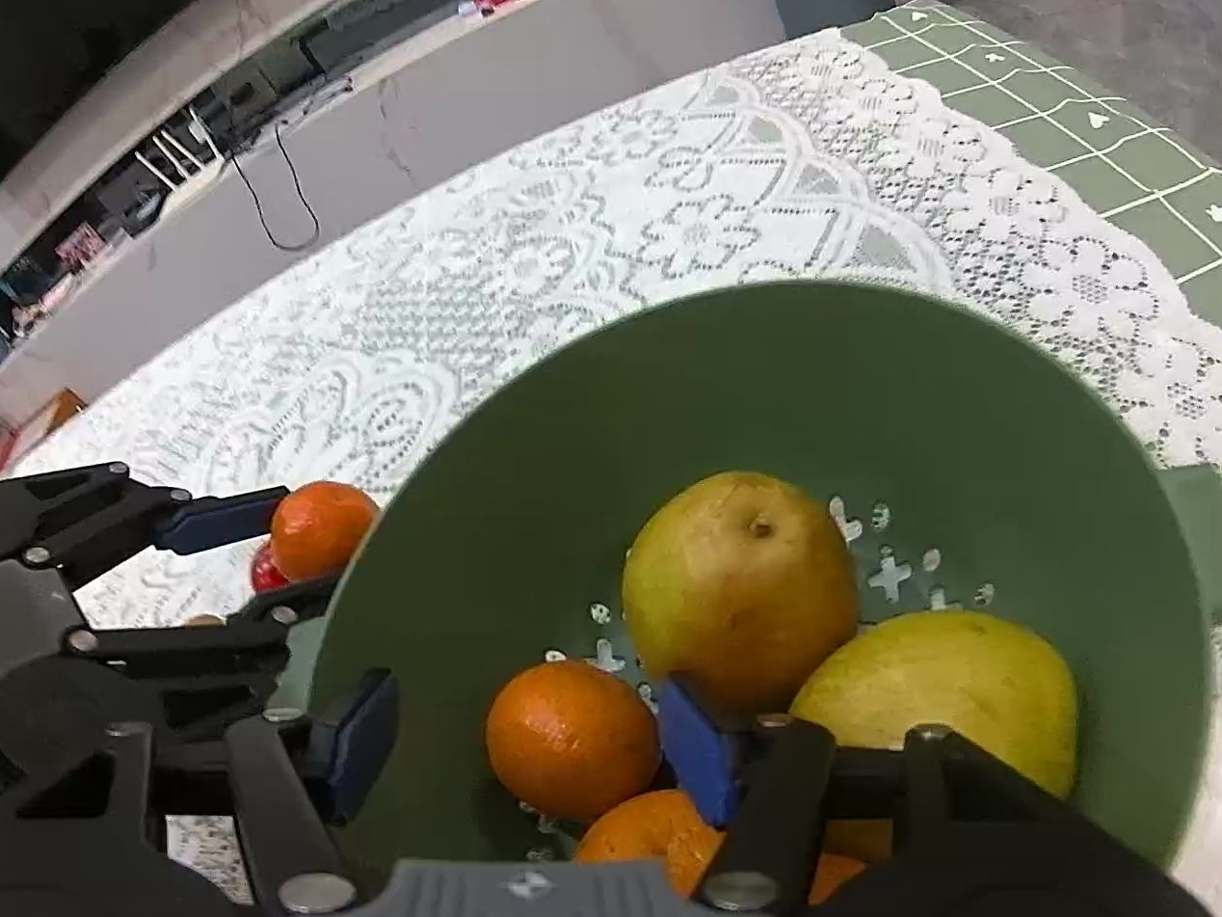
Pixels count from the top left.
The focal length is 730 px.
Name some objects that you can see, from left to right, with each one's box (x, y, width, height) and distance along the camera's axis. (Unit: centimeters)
1. red fruit: [250, 541, 39, 52]; 29.8 cm
2. yellow pear: [622, 472, 235, 243]; 15.4 cm

